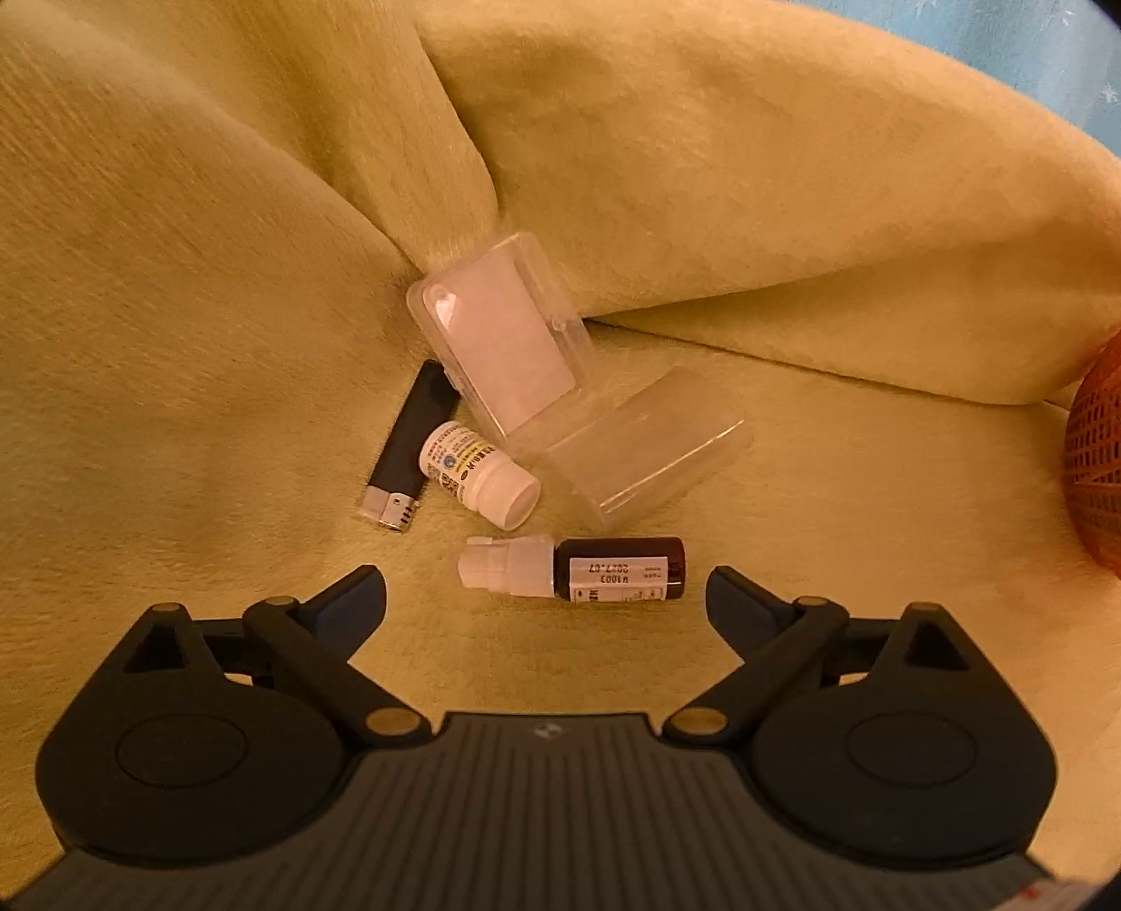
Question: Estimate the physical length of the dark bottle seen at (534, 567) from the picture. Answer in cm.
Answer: Approximately 9 cm.

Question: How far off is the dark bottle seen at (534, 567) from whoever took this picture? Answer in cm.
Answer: The dark bottle seen at (534, 567) sits about 19 cm away.

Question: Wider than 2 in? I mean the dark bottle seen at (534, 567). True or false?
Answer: false

